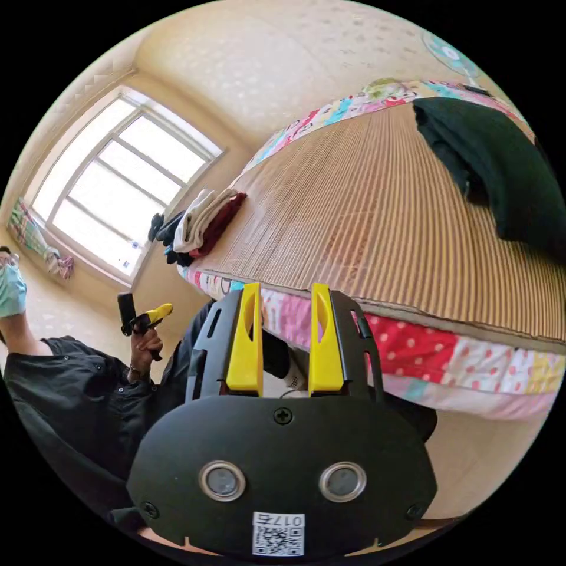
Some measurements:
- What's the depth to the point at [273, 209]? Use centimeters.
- 38 centimeters
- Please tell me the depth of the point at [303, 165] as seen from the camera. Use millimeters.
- 404 millimeters
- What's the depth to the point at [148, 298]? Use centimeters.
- 123 centimeters
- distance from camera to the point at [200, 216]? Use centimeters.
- 50 centimeters
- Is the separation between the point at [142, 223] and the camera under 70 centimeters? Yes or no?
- No
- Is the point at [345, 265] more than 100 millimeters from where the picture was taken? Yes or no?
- Yes
